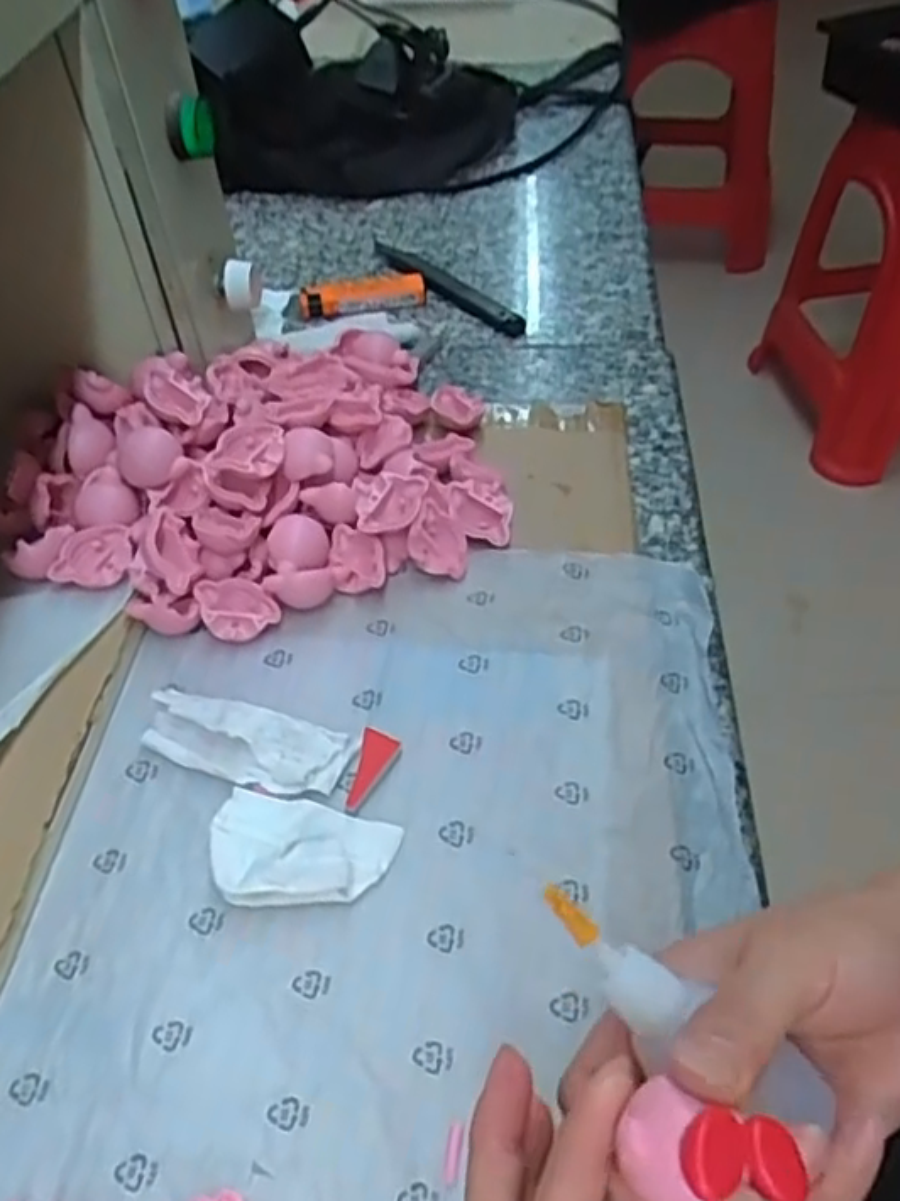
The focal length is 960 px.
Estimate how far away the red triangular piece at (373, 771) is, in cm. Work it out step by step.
Edge pixels: (375, 729), (353, 813)
Physical size across the line of sight ≈ 3.3 cm
Size in the image = √((375 − 353)² + (813 − 729)²) = 87 px
Distance from the camera = focal length × physical size / size in the image = 960 × 3.3 / 87 = 36.4 cm
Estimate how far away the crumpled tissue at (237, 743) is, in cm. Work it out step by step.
Edge pixels: (152, 699), (355, 756)
Physical size across the line of sight ≈ 8.2 cm
Size in the image = √((355 − 152)² + (756 − 699)²) = 211 px
Distance from the camera = focal length × physical size / size in the image = 960 × 8.2 / 211 = 37.3 cm
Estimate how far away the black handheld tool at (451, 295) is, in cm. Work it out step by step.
Edge pixels: (374, 243), (524, 333)
Physical size across the line of sight ≈ 11.4 cm
Size in the image = √((524 − 374)² + (333 − 243)²) = 175 px
Distance from the camera = focal length × physical size / size in the image = 960 × 11.4 / 175 = 62.5 cm
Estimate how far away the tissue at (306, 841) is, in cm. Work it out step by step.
Edge pixels: (209, 830), (392, 862)
Physical size across the line of sight ≈ 6.5 cm
Size in the image = √((392 − 209)² + (862 − 830)²) = 186 px
Distance from the camera = focal length × physical size / size in the image = 960 × 6.5 / 186 = 33.5 cm
